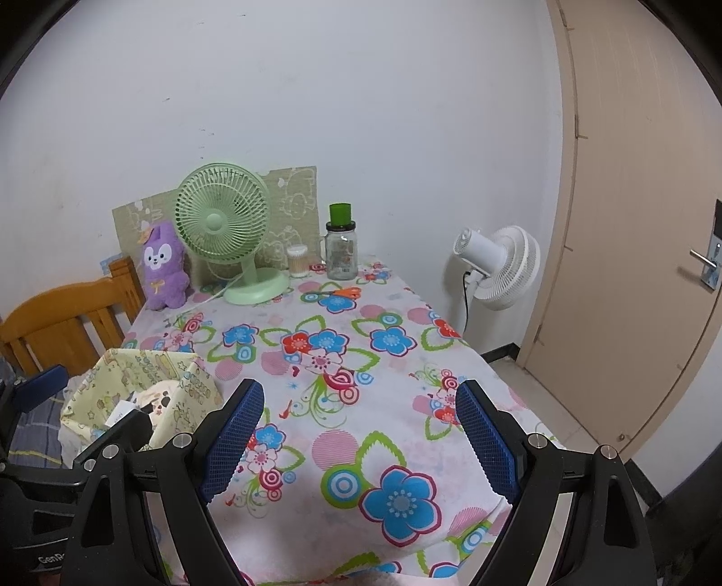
Estimate depth: the spot at <233, 136>. Use mm. Just the number.

545

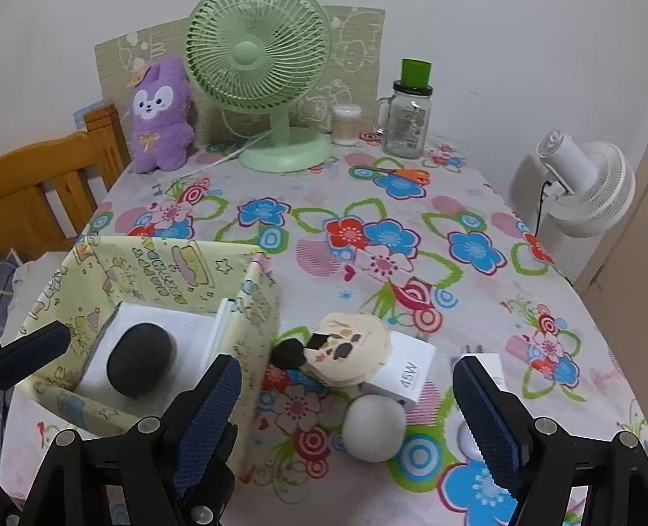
Estimate depth: the spot at <329, 46>. Use mm. Just the number.

357

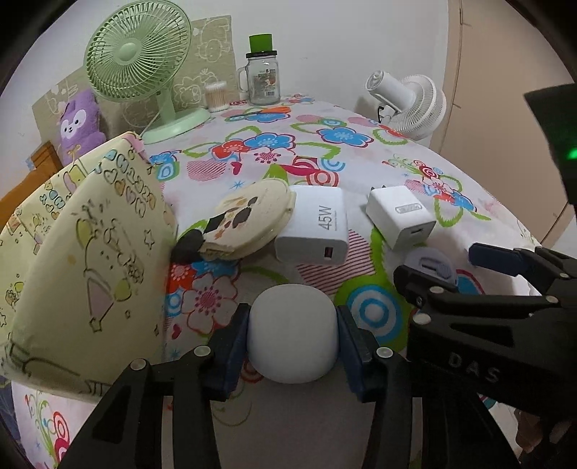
Estimate depth: the spot at <288, 403>. Use mm. Just the number.

95

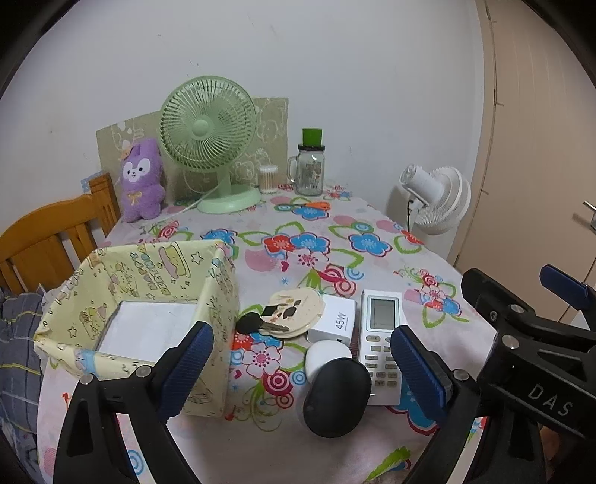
Estimate depth: the spot at <457, 289>. Use mm. Just the number.

309

